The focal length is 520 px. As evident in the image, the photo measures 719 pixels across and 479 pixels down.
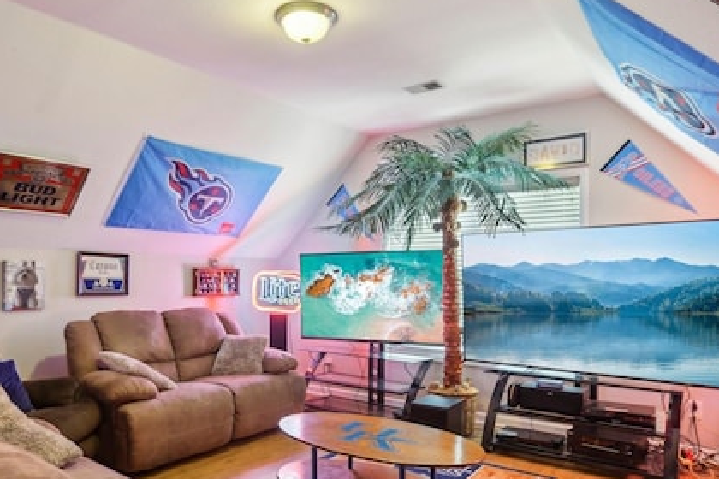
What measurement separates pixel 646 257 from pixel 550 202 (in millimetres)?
1120

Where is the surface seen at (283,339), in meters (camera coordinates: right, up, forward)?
(-0.81, -1.05, 5.31)

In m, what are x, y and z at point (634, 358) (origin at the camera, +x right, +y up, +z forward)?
(1.80, -0.80, 3.54)

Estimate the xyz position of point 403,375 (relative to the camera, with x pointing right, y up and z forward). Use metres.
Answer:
(0.41, -1.33, 5.02)

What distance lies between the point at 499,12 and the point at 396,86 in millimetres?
1151

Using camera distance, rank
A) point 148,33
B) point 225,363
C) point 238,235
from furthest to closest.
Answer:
point 238,235
point 225,363
point 148,33

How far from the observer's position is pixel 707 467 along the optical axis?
360cm

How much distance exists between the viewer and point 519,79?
397 cm

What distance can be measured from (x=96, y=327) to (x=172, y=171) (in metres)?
1.36

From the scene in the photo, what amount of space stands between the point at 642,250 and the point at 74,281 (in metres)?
4.21

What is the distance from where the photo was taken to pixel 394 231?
5.27m

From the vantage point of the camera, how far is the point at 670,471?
3.25m

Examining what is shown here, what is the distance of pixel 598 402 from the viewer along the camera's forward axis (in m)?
3.75

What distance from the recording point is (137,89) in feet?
11.3

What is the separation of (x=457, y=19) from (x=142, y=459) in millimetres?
3223

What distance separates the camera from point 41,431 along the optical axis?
2.22 meters

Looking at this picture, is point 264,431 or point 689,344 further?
point 264,431

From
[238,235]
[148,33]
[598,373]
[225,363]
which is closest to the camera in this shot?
[148,33]

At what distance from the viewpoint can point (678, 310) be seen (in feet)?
11.2

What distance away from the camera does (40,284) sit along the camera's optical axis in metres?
3.84

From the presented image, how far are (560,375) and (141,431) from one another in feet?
10.1

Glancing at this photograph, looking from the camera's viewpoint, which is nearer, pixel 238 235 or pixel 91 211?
pixel 91 211
